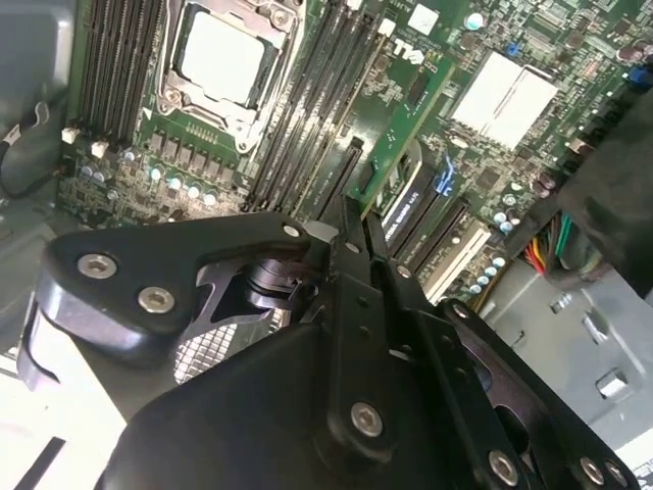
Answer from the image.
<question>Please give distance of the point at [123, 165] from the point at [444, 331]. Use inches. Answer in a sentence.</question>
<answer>The distance from the point at [123, 165] to the point at [444, 331] is 11 in.</answer>
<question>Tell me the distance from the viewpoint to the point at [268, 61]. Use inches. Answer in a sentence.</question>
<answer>From the viewpoint of this photo, the point at [268, 61] is 9 in away.</answer>
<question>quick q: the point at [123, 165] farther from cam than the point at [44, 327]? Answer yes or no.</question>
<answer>yes</answer>
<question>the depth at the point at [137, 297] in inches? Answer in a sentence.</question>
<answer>The range from the camera to the point at [137, 297] is 3 in.</answer>
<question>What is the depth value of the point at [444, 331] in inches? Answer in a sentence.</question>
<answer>The point at [444, 331] sits 4 in from the camera.</answer>
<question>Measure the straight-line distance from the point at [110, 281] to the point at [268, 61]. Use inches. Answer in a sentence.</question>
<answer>Measured in 3D, the distance from the point at [110, 281] to the point at [268, 61] is 8 in.</answer>
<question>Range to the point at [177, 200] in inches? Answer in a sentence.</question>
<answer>From where the picture was taken, the point at [177, 200] is about 12 in away.</answer>
